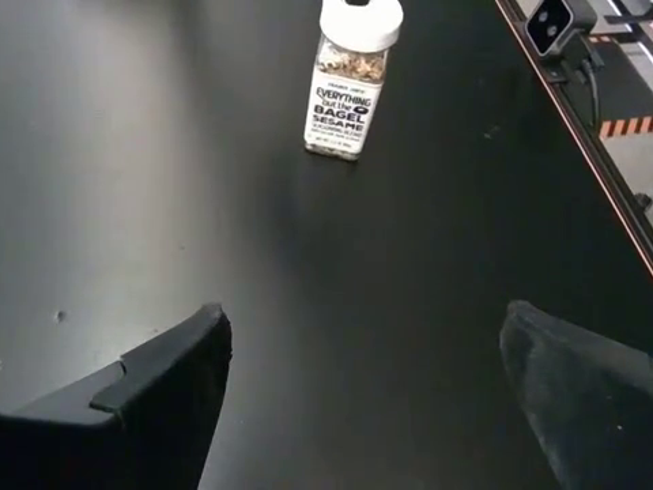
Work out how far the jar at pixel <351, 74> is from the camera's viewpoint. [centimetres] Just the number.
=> 25.7
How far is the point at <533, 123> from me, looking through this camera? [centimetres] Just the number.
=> 37.3
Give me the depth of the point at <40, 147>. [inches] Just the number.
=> 11.7
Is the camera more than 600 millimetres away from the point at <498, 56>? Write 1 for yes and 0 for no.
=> 0
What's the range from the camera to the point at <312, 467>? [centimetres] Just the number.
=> 23.2
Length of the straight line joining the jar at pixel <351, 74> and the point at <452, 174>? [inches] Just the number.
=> 4.8
